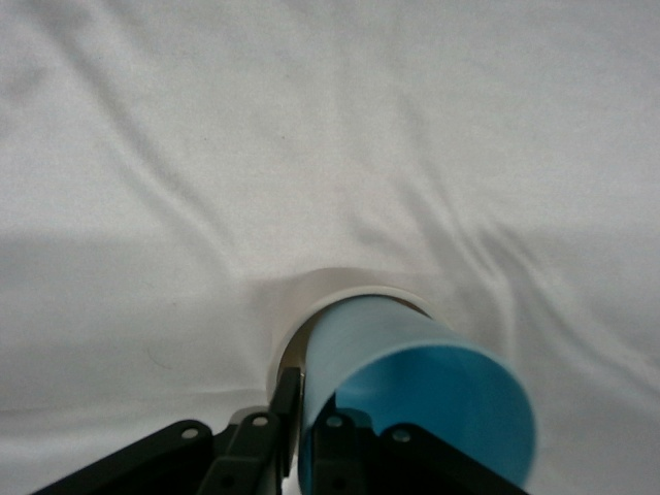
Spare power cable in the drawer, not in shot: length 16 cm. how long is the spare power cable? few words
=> 16 cm long
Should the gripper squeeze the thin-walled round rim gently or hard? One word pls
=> Gently
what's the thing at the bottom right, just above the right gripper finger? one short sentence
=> It's a blue, open-ended cup-like cylinder.
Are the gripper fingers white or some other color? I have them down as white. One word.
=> Black
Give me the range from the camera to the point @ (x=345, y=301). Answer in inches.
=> 7.5 in.
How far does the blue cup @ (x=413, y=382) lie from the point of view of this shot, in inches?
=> 7.6 in.
